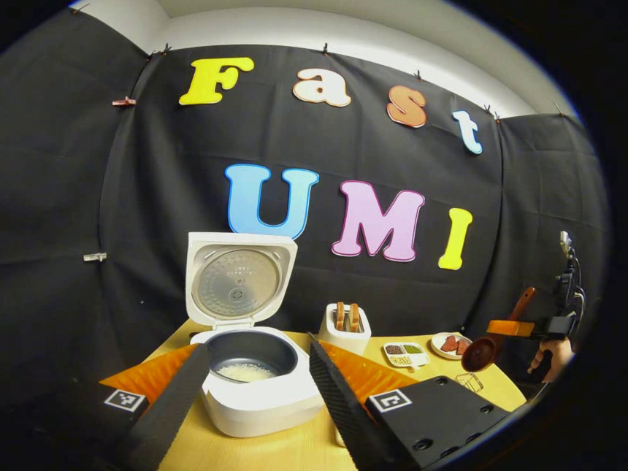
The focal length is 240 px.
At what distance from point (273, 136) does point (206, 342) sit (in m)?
0.771

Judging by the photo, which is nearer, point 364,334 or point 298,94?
point 364,334

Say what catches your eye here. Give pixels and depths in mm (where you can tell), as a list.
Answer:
- wooden spoon [481, 350]
- white rice cooker [258, 402]: 252 mm
- white holder [346, 328]: 588 mm
- dark inner pot [247, 370]: 456 mm

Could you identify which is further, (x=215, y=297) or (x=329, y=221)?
(x=329, y=221)

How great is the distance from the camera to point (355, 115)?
31.71 inches

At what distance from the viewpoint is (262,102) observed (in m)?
0.753

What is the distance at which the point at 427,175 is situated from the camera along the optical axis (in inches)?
33.50

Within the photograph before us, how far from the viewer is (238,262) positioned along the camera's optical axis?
455 mm

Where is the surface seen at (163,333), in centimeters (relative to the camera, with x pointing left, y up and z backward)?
(61.8, -48.8, -76.6)

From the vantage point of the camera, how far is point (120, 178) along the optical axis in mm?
654

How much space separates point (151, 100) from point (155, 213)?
59.4 cm

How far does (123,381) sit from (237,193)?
774 mm

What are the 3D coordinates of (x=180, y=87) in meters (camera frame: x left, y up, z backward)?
(0.514, 0.737, -0.687)

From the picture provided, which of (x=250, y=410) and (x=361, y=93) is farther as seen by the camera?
(x=361, y=93)

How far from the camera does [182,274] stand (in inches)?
30.02

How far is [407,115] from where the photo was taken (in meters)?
0.827

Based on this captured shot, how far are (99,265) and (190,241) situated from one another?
65.2cm

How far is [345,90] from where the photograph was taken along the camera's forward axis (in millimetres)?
792
